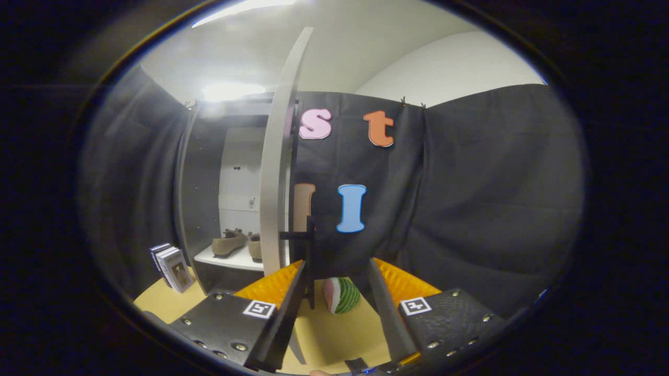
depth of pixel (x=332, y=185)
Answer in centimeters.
97.0
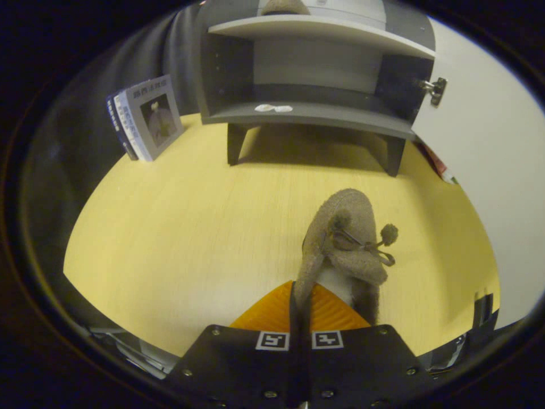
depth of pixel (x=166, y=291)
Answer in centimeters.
21.1
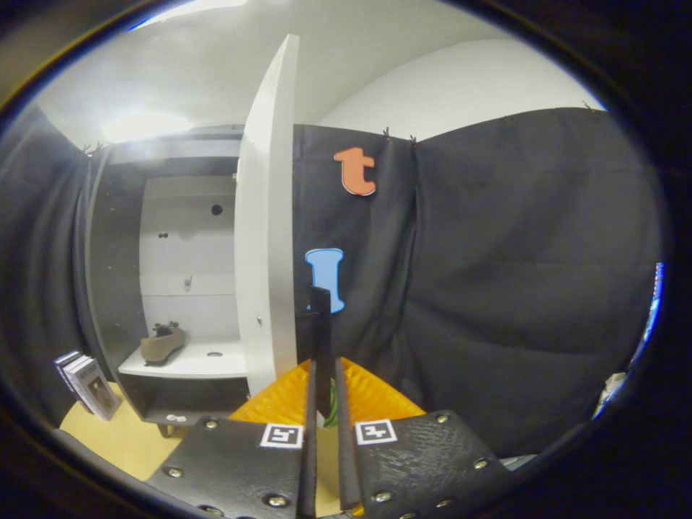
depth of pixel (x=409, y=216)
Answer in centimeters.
108.7
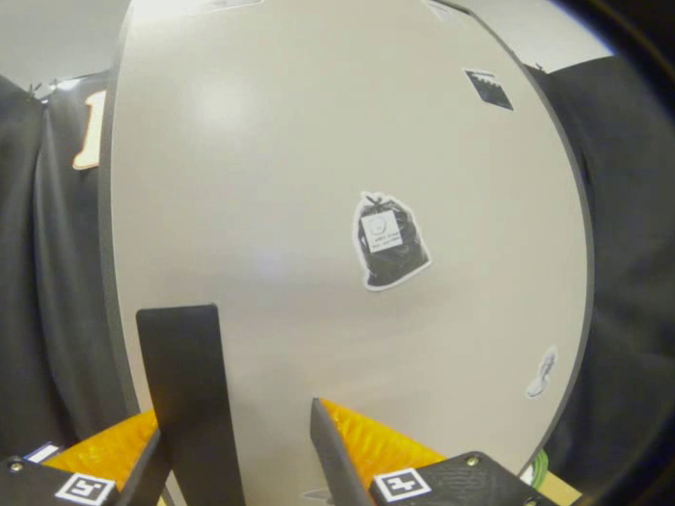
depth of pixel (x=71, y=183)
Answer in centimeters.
62.0
